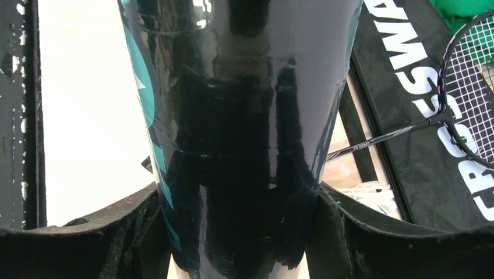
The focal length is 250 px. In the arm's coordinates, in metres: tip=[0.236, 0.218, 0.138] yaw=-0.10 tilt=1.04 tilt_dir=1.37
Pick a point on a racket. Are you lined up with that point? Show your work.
Racket: pixel (465, 95)
Going straight down, the gripper lands at: (240, 175)
Offset right in the image ≈ 0.299 m
Offset up in the image ≈ 0.103 m
Image right, in the arm's axes = (cos(yaw), sin(yaw)) = (cos(-0.10), sin(-0.10)) = (0.995, -0.100)
Image up, in the arm's axes = (-sin(yaw), cos(yaw)) = (0.100, 0.995)
Move = offset right × image right + offset up × image up = 0.299 × (0.995, -0.100) + 0.103 × (0.100, 0.995) = (0.308, 0.073) m
Target = tip + move = (0.236, 0.218) + (0.308, 0.073) = (0.544, 0.291) m
Length of the move = √(0.308² + 0.073²) = 0.317 m
Lined up (within 0.02 m)? 0.317 ≥ 0.02, so no
